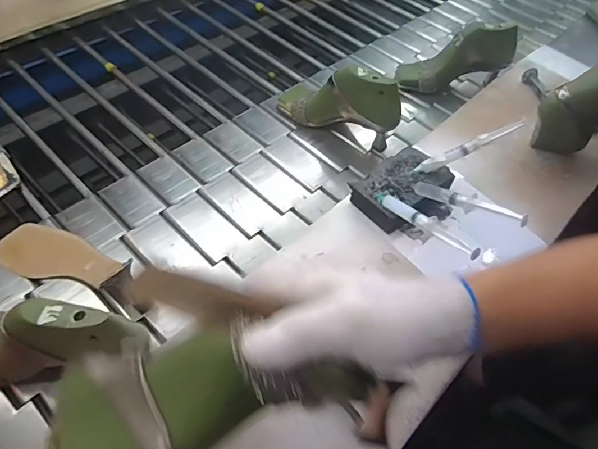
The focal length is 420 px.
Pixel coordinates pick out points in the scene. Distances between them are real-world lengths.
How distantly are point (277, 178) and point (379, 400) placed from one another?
1.467 feet

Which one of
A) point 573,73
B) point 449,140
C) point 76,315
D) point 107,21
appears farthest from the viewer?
point 107,21

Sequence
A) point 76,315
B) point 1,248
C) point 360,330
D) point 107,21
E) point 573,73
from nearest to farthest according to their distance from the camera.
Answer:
point 360,330 < point 76,315 < point 1,248 < point 573,73 < point 107,21

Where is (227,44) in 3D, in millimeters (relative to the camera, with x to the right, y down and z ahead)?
(-152, -393, 961)

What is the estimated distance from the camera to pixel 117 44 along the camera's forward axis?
3.064ft

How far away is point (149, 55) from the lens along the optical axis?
0.908 metres

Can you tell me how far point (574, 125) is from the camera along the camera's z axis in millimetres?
608

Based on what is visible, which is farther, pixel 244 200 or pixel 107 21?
pixel 107 21

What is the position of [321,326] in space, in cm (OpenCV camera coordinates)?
(1.4, 5.9, 24.0)

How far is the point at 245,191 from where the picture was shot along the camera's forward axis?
2.223ft

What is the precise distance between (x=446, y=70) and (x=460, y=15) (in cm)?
36.1

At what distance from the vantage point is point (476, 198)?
0.492 meters

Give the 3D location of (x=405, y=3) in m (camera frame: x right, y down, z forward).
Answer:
(0.279, -0.570, 1.091)

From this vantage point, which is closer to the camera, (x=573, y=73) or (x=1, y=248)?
(x=1, y=248)

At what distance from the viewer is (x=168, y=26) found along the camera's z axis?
3.223 feet

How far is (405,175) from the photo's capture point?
1.909 ft

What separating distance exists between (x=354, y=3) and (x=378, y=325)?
103.4 centimetres

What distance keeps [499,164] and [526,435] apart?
31.45 inches

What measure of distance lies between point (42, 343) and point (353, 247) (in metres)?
0.347

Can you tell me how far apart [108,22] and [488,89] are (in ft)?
2.640

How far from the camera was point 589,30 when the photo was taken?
0.944m

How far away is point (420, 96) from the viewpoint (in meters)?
0.838

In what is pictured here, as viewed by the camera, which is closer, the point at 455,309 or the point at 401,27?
the point at 455,309
